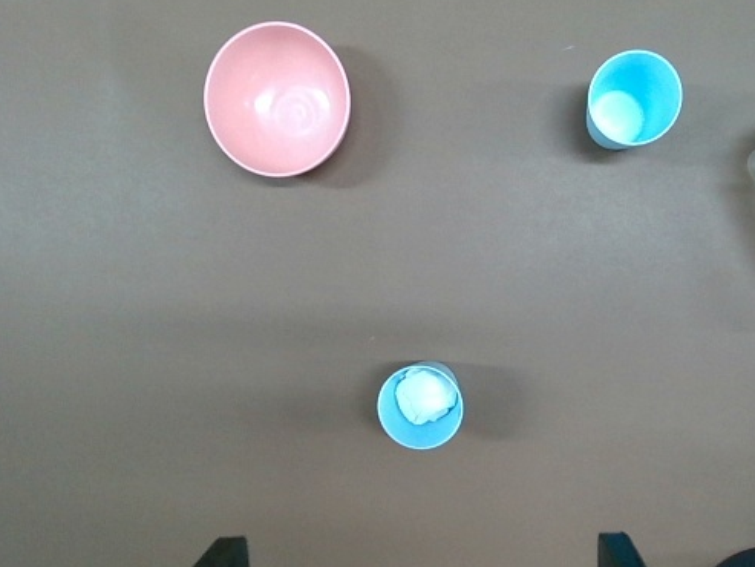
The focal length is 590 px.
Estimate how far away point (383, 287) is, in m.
0.602
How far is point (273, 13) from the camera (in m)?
0.574
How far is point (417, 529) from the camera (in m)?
0.633
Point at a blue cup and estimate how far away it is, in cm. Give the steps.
Pixel: (636, 89)
Edges: (634, 51), (634, 146)
Span in pixels = 146 - 51 = 95 px
True span ~ 8.9 cm
Distance = focal length * true span / span in pixels = 590 * 8.9 / 95 = 55.3 cm
